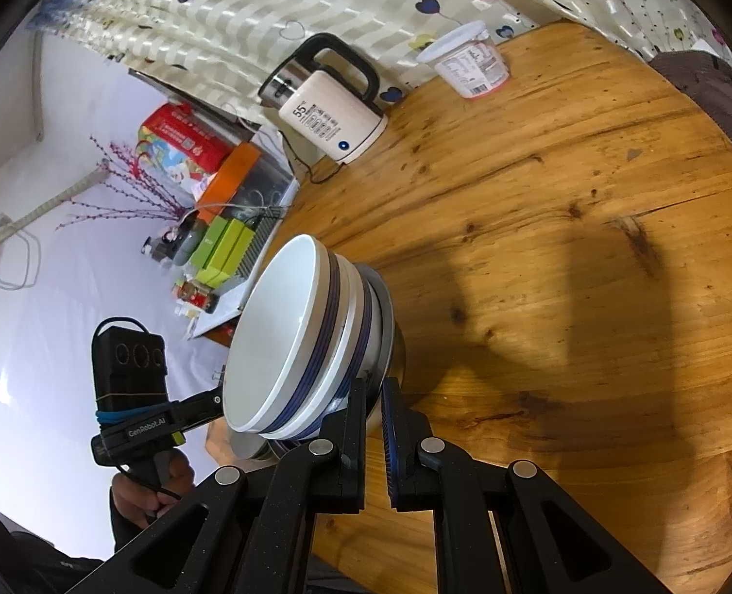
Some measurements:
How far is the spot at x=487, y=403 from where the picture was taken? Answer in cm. 15.5 cm.
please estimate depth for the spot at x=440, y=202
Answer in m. 0.277 m.
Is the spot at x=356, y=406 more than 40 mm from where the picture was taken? Yes.
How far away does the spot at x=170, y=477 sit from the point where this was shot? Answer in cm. 17.1 cm.
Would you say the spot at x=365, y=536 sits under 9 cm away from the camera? No.
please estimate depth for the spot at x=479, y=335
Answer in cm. 18.2 cm.
